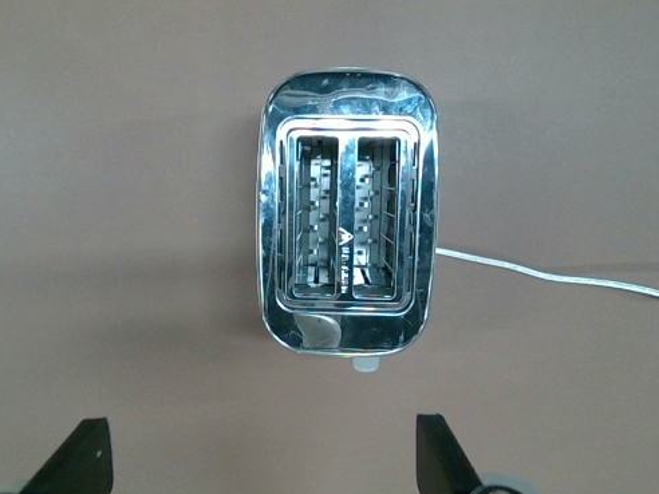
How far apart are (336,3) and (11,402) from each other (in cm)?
65.4

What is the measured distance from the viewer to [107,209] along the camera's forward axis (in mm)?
626

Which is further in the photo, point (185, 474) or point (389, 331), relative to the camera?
point (185, 474)

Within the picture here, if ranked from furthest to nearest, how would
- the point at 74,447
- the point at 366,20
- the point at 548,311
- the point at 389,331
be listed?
the point at 548,311, the point at 366,20, the point at 389,331, the point at 74,447

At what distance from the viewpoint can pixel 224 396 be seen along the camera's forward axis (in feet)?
2.167

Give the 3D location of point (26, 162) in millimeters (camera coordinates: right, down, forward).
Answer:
(-378, -105, 618)

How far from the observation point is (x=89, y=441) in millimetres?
137

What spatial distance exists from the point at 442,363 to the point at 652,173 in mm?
334

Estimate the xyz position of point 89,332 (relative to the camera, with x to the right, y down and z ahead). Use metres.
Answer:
(-0.309, 0.110, 0.648)

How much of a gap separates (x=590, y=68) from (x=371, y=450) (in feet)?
1.742

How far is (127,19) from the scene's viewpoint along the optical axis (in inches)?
23.46

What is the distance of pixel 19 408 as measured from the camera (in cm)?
66.1

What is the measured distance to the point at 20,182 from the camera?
2.038 feet

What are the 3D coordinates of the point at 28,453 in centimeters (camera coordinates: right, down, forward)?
(-40.2, 27.6, 66.9)

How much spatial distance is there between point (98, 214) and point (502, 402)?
55.6 centimetres

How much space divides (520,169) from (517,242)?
88mm

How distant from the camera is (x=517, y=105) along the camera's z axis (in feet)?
2.014

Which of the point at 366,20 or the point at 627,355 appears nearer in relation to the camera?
the point at 366,20

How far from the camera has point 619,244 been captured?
2.090 ft

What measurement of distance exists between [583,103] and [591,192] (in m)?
0.104

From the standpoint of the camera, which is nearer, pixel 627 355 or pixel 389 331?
pixel 389 331

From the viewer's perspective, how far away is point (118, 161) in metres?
0.618

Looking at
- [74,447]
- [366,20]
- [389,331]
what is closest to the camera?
[74,447]
